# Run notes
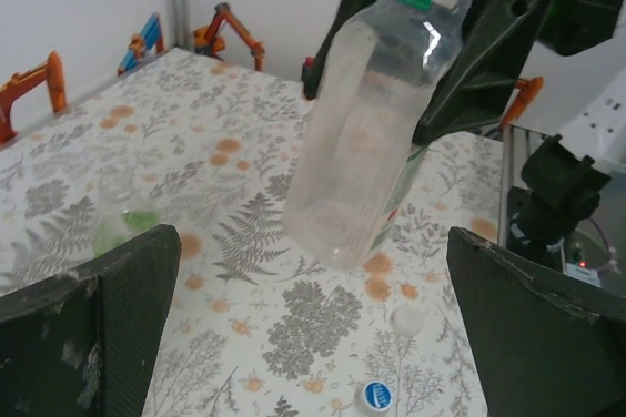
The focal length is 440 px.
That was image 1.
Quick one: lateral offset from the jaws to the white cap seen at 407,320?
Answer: It comes to 4.3 inches right.
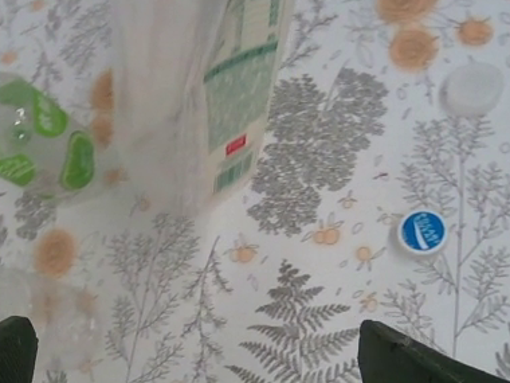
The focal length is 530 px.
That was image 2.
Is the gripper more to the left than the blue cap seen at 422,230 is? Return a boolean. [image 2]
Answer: true
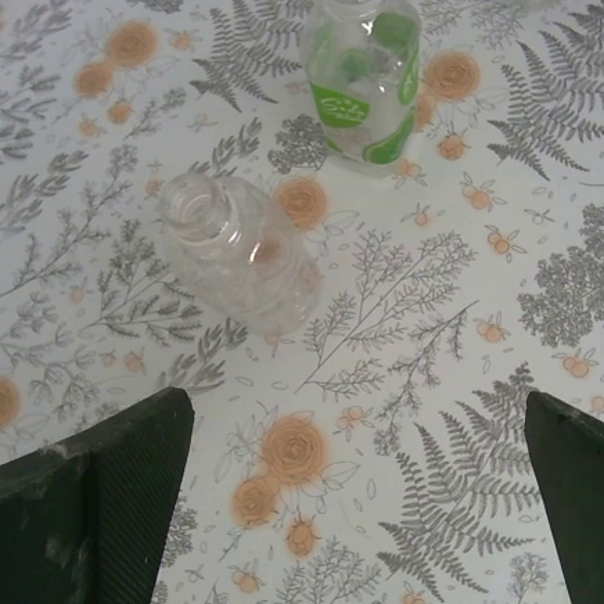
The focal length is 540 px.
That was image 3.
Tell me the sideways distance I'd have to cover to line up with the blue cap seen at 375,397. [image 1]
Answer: Maybe 2.4 inches right.
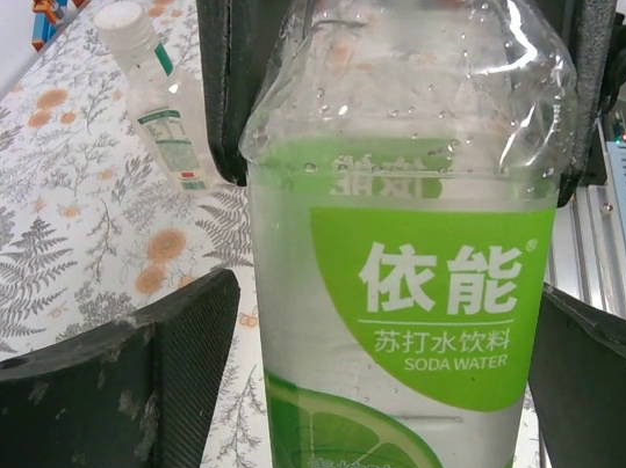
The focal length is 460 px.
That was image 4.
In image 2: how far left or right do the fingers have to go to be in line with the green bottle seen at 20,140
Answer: About 4.5 inches left, I think.
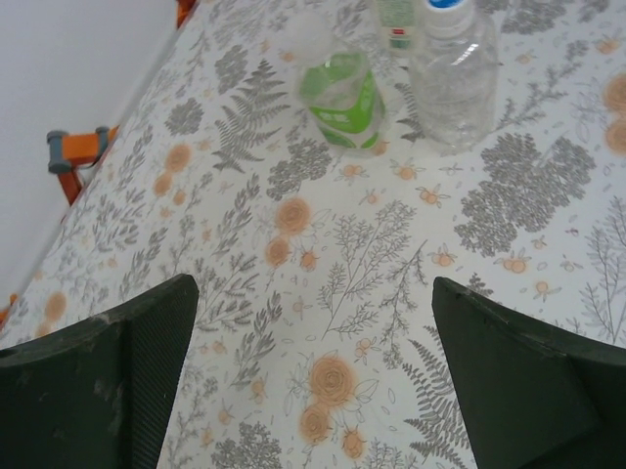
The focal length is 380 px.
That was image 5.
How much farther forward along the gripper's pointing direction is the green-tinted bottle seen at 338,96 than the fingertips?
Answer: 7.9 inches.
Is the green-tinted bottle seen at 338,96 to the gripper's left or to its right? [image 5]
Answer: Right, as far as I can tell.
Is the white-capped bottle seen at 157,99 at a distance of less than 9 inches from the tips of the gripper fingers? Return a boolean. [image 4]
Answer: false
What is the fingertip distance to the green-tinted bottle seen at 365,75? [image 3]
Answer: roughly 8.0 inches
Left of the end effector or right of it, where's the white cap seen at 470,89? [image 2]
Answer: The white cap seen at 470,89? right.
